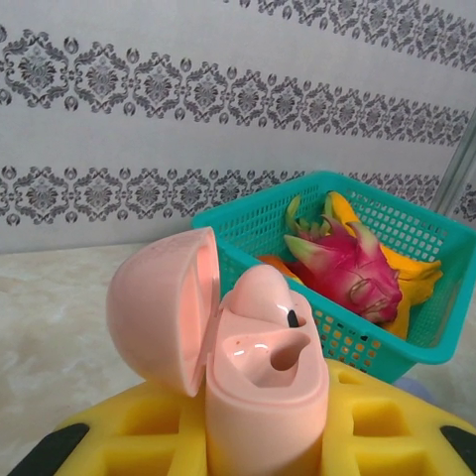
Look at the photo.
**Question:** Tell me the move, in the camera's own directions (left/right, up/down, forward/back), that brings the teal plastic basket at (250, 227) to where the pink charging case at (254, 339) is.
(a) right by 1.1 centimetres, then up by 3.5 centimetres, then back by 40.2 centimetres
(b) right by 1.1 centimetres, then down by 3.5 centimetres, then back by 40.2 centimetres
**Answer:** b

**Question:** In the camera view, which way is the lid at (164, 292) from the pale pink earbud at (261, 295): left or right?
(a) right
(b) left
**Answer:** b

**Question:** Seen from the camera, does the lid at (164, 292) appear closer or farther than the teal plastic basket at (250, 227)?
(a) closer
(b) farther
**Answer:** a

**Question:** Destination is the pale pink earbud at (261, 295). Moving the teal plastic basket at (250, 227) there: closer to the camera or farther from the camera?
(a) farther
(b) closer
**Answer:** b

